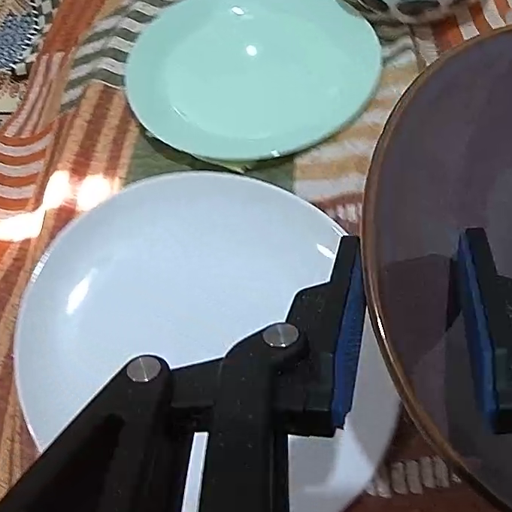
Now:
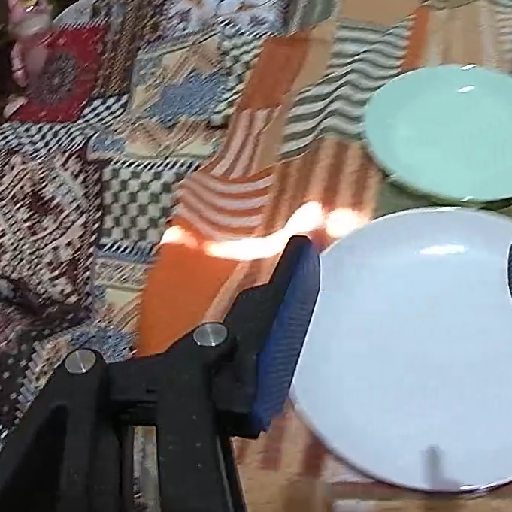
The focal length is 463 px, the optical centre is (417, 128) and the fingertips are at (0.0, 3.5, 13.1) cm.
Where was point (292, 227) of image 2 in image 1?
[46, 201]
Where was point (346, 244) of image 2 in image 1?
[79, 226]
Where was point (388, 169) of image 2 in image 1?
[144, 122]
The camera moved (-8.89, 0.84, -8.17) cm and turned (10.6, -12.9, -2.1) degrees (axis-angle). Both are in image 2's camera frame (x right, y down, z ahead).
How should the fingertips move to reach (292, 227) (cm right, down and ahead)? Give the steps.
Same point in image 1: (46, 201)
Lens distortion: too large to triangulate
Depth ~ 33.0 cm
Right of the camera ~ -9.2 cm
Down from the camera ~ 7.4 cm
From the fingertips = (right, down, depth) - fingertips = (-9.2, 7.4, 33.0) - (0.0, 3.5, 13.1) = (-9.2, 3.9, 19.9) cm
Is that point where the fingertips would close? no
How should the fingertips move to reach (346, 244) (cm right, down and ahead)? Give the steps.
Same point in image 1: (79, 226)
Lens distortion: too large to triangulate
Depth ~ 30.2 cm
Right of the camera ~ -4.8 cm
Down from the camera ~ 7.8 cm
From the fingertips = (right, down, depth) - fingertips = (-4.8, 7.8, 30.2) - (0.0, 3.5, 13.1) = (-4.8, 4.3, 17.1) cm
Is that point where the fingertips would close? no
